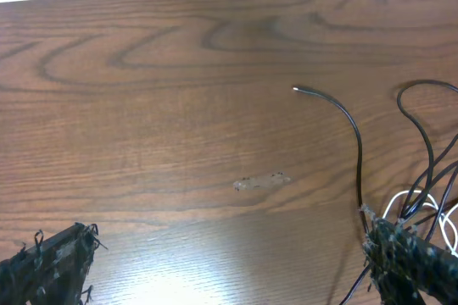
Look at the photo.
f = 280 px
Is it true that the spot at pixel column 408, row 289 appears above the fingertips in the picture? no
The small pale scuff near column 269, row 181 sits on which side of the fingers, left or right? right
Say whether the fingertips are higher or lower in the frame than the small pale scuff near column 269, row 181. lower
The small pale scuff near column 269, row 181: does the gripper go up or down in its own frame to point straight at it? down
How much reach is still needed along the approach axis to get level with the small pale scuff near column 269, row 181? 271 mm
